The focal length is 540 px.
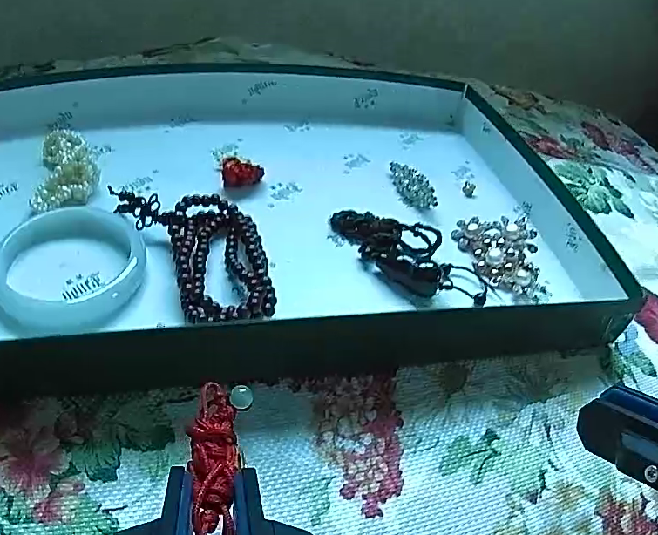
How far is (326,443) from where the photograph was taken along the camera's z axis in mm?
181

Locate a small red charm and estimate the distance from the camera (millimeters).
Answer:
(242, 172), 269 millimeters

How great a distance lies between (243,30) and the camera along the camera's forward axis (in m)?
0.51

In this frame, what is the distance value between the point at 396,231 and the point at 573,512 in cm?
14.9

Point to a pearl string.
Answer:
(66, 182)

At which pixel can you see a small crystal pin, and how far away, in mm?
(412, 185), 298 mm

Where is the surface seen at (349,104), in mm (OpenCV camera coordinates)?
(18, -112, 357)

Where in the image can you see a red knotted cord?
[212, 467]

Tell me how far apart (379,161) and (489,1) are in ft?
1.27

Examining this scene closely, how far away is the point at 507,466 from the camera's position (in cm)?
19.1

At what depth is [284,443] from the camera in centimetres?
17.8

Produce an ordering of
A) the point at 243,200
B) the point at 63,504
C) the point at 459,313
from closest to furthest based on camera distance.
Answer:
the point at 63,504 → the point at 459,313 → the point at 243,200

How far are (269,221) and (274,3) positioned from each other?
0.35m

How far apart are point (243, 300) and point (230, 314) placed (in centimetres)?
1.4

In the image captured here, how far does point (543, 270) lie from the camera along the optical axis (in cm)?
28.4

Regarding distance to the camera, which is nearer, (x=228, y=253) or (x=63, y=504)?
(x=63, y=504)

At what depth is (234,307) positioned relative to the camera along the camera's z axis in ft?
0.70

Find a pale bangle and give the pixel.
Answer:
[68,265]

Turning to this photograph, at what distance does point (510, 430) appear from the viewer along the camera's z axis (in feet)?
0.67

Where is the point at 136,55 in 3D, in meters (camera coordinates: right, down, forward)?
(-0.158, -0.193, 0.427)

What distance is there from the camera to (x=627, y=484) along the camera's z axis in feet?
0.65

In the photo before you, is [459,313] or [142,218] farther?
[142,218]

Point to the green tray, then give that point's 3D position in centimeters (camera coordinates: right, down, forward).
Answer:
[258,352], at (-2.4, 2.9, 17.9)
